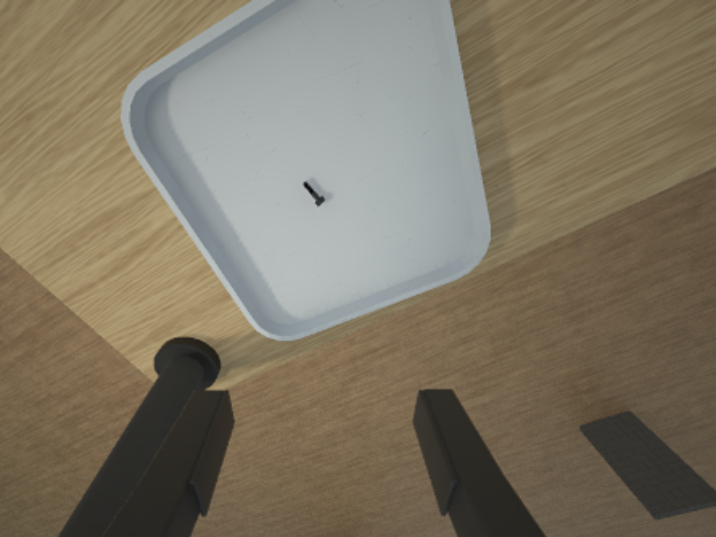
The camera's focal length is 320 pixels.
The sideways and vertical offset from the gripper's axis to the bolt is 10 millimetres left and 12 millimetres up.
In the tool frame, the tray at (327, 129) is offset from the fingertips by 4 millimetres right, 73 millimetres up and 294 millimetres forward.
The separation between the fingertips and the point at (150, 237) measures 363 millimetres.
